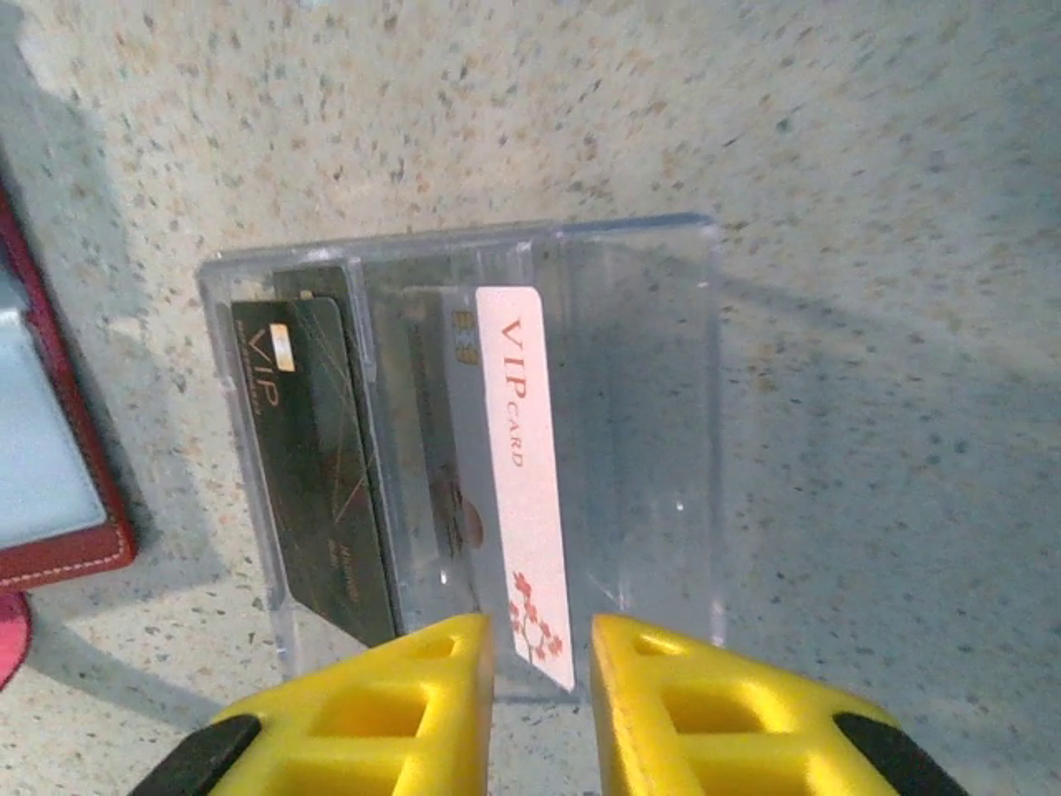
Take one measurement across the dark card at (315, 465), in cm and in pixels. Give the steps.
Real size ≈ 8.3 cm
Endpoints: (284, 303), (348, 631)
Apparent size = sqrt((348 - 284)^2 + (631 - 303)^2) = 334 px
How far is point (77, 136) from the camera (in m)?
0.164
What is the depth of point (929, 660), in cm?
21.4
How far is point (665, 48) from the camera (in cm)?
16.5
